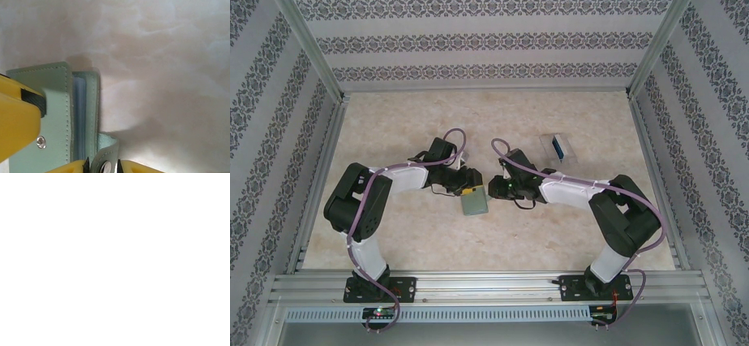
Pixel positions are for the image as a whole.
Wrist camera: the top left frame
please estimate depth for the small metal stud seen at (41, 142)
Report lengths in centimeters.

13.0

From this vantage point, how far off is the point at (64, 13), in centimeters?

14.5

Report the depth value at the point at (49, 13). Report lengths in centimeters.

15.2

